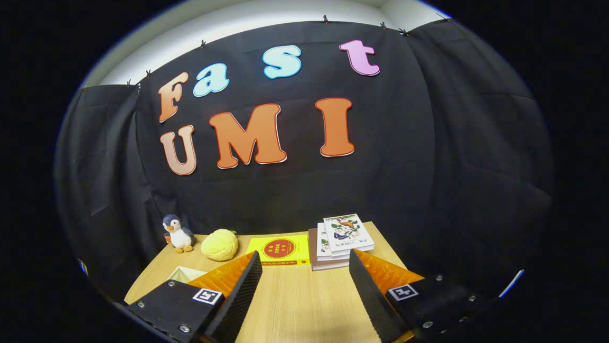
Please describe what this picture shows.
A fisheye view shows two gripper fingers over a light wooden table holding a plush penguin, a round yellow object, a flat yellow item and some books, with colourful letters on a black curtain behind.
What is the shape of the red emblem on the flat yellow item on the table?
The red emblem is round.
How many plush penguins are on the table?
One plush penguin.
How much is the distance from the spot at pixel x=329, y=66 to the spot near x=184, y=274?
44.6 in.
the spot near x=184, y=274 or the spot at pixel x=277, y=104 nearer to camera
The spot near x=184, y=274.
What's the camera's distance to the spot at pixel x=292, y=69?
27.8 in.
